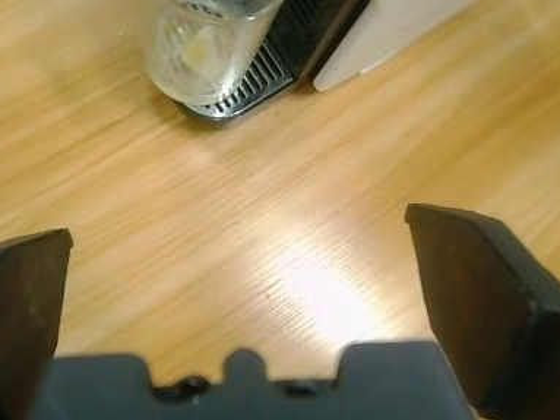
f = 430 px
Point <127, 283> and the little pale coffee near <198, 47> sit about 138 millimetres from each other.
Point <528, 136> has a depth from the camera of 383 millimetres.
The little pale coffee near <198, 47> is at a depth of 219 millimetres.
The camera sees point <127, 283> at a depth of 255 millimetres.
